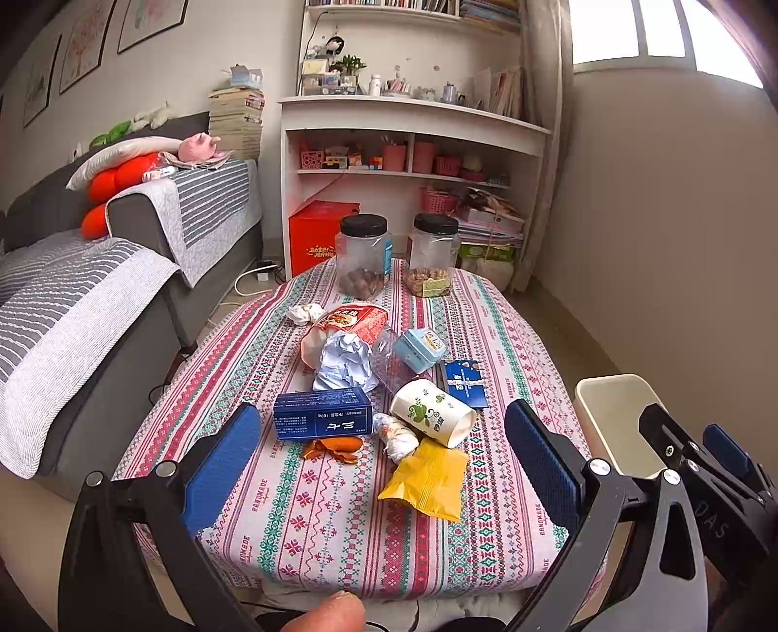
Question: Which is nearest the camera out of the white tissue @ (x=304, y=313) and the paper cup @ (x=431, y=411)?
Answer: paper cup

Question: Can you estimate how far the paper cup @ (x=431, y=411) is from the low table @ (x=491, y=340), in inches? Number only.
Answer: 10.4

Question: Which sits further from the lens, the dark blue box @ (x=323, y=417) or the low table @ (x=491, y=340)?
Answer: low table

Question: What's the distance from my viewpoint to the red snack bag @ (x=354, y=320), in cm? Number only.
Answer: 42.1

